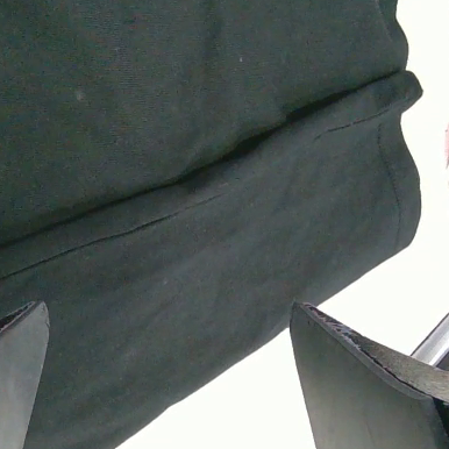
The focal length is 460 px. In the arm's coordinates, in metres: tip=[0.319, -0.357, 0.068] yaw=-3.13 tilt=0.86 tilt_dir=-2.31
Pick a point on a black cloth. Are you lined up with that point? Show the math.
Black cloth: at (163, 156)
Going straight down, the gripper lands at: (100, 277)
Gap right in the image ≈ 0.031 m
Gap up in the image ≈ 0.047 m
Image right, in the arm's axes = (cos(yaw), sin(yaw)) = (cos(-3.13), sin(-3.13)) = (-1.000, -0.012)
Image up, in the arm's axes = (-sin(yaw), cos(yaw)) = (0.012, -1.000)
Move = gap right * image right + gap up * image up = 0.031 * (-1.000, -0.012) + 0.047 * (0.012, -1.000) = (-0.030, -0.047) m
Goal = tip + move = (0.319, -0.357) + (-0.030, -0.047) = (0.289, -0.404) m
Distance to move = sqrt((-0.030)^2 + (-0.047)^2) = 0.056 m
Lined up (within 0.02 m)? 0.056 >= 0.02, so no
